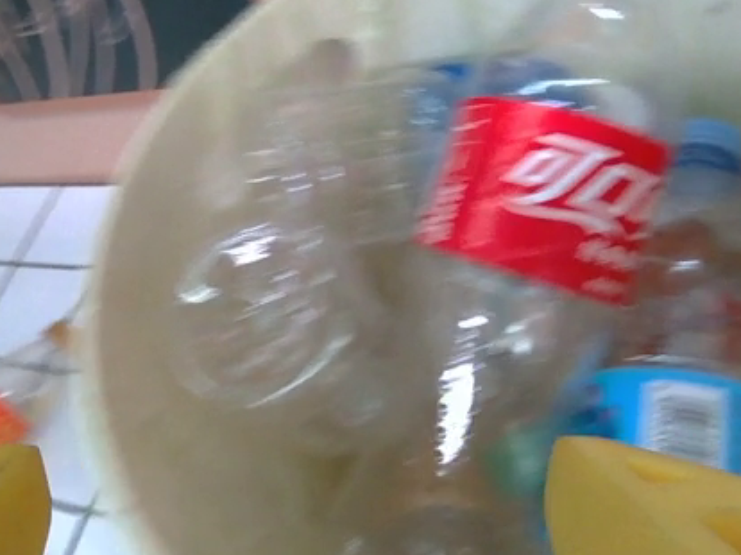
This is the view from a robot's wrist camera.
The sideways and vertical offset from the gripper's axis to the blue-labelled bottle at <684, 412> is 0.10 m to the right and 0.05 m down.
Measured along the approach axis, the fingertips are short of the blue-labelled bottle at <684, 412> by 0.07 m.
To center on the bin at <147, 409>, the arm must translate left.
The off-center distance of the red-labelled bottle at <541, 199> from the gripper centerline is 0.07 m to the right.
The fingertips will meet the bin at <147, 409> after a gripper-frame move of 0.04 m to the left, 0.06 m down and 0.08 m forward.
